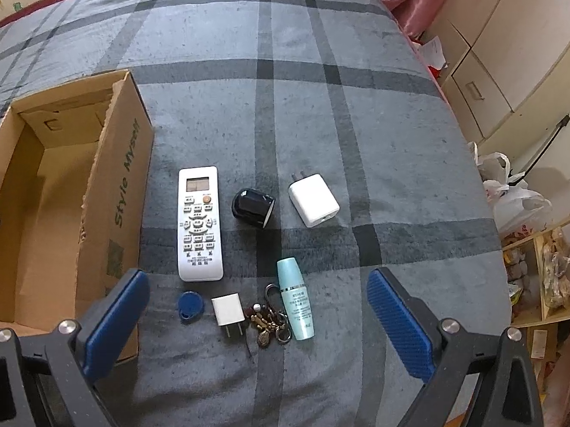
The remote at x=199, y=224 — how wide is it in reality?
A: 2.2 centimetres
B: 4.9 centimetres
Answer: B
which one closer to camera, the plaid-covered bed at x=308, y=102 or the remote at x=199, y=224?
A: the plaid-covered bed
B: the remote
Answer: B
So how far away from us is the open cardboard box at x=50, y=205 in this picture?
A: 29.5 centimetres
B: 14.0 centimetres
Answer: A
